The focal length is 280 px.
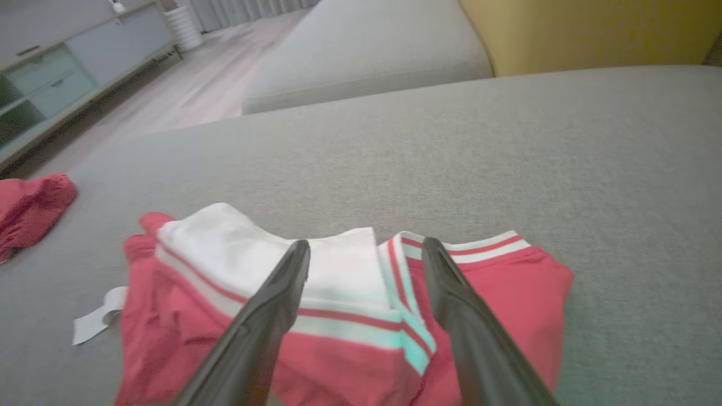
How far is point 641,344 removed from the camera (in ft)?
0.472

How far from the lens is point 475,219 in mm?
211

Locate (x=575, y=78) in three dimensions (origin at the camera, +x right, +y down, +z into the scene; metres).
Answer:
(0.262, -0.181, 0.330)

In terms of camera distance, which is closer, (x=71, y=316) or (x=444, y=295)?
(x=444, y=295)

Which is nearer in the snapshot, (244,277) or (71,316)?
(244,277)

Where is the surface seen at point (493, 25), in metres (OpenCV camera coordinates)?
(0.264, -0.400, 0.542)

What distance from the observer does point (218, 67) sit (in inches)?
85.32

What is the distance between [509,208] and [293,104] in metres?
0.529

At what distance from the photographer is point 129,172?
1.296 ft

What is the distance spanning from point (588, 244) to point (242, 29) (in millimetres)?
3902

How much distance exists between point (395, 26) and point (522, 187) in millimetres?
620

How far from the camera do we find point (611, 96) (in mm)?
286

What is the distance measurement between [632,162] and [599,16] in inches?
12.93

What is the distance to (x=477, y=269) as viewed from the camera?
173mm

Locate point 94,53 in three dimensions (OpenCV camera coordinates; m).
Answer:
(-1.901, -1.228, 1.863)

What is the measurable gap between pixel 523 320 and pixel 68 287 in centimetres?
39.6

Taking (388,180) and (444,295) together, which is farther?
(388,180)

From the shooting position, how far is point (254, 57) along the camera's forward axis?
2.138m

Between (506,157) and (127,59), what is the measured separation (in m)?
3.004

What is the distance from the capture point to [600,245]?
0.180 m

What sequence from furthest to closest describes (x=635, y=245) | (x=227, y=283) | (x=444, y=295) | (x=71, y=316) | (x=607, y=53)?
(x=607, y=53)
(x=71, y=316)
(x=635, y=245)
(x=227, y=283)
(x=444, y=295)

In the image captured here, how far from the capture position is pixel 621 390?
136 mm

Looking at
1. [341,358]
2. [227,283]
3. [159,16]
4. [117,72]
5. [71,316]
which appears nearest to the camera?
[341,358]
